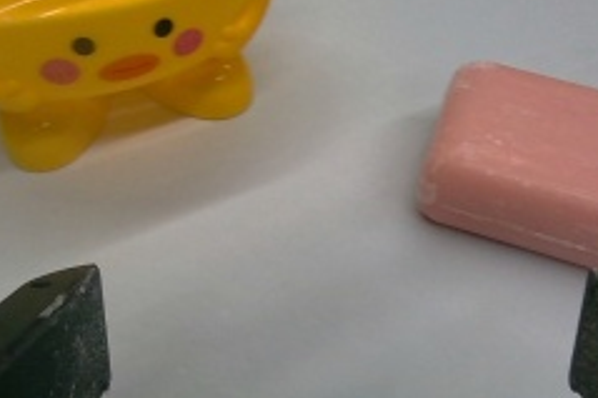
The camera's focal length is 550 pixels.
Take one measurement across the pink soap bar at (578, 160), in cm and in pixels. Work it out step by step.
Physical size: about 5.2 cm
Edge pixels: (555, 256), (596, 91)
Size in pixels = sqrt((596 - 555)^2 + (256 - 91)^2) = 170 px
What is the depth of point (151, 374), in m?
0.14
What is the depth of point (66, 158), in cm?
17.9
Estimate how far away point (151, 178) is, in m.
0.18
